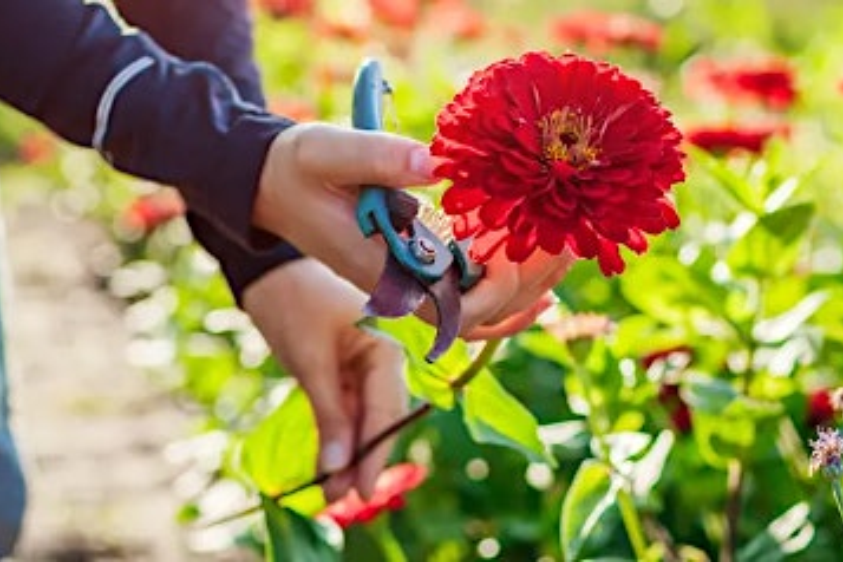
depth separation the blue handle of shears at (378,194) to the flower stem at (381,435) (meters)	0.30
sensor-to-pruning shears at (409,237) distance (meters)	1.71
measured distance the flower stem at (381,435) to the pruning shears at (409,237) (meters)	0.33
